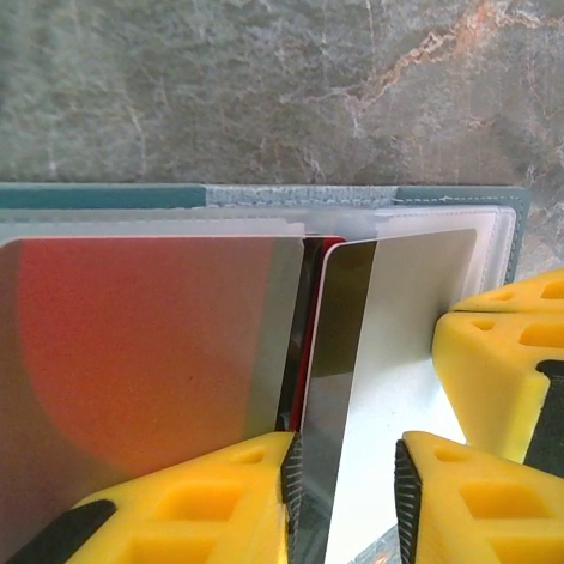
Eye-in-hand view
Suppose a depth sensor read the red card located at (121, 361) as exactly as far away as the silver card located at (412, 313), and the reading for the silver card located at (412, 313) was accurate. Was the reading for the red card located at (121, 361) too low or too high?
too high
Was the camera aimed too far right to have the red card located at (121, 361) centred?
yes
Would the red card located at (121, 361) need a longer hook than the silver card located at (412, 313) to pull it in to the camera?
no
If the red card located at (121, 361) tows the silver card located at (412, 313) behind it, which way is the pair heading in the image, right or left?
left
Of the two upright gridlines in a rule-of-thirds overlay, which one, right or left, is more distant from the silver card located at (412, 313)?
left
